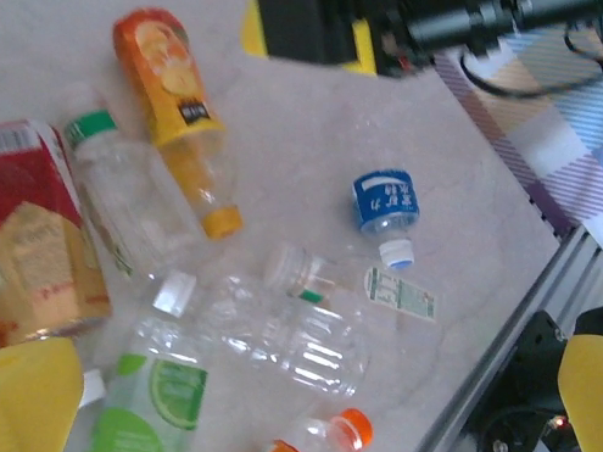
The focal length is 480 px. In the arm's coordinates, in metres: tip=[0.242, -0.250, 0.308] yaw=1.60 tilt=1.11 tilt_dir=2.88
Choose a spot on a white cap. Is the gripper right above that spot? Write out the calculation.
White cap: pixel (397, 254)
Spot straight below the gripper: (105, 447)
Error right in the picture ≈ 0.225 m
Error up in the picture ≈ 0.171 m
Picture right, in the arm's axes = (cos(yaw), sin(yaw)) = (cos(1.60), sin(1.60)) = (-0.029, 1.000)
Picture up, in the arm's axes = (-sin(yaw), cos(yaw)) = (-1.000, -0.029)
Move = error right × picture right + error up × picture up = 0.225 × (-0.029, 1.000) + 0.171 × (-1.000, -0.029) = (-0.178, 0.220) m
New position = tip + move = (0.242, -0.250) + (-0.178, 0.220) = (0.064, -0.030) m
Length of the move = √((-0.178)² + 0.220²) = 0.283 m
Lined up (within 0.02 m)? 0.283 ≥ 0.02, so no
